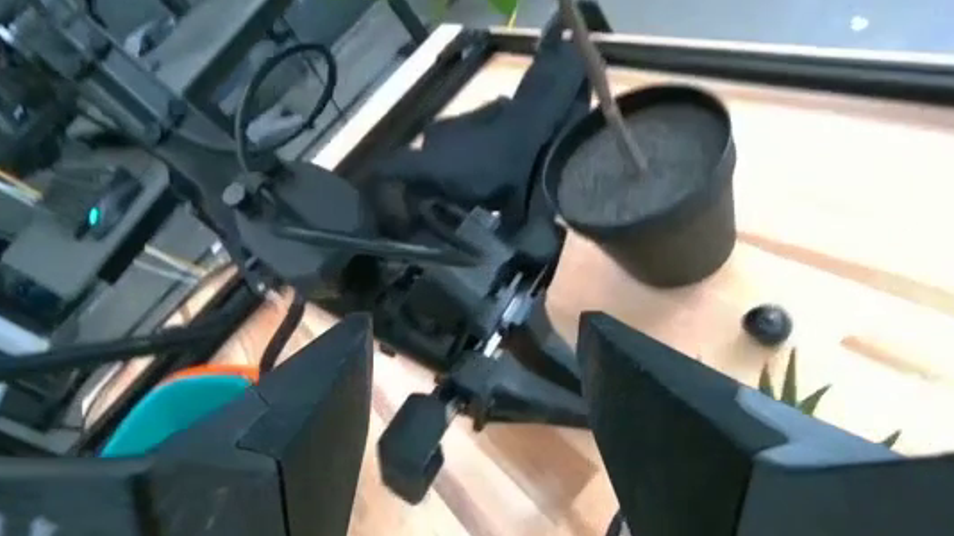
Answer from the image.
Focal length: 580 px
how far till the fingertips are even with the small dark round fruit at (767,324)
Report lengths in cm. 21.2
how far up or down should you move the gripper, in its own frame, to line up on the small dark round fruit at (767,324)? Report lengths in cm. 11.6 down
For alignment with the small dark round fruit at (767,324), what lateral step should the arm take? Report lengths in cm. 19.4 to the right
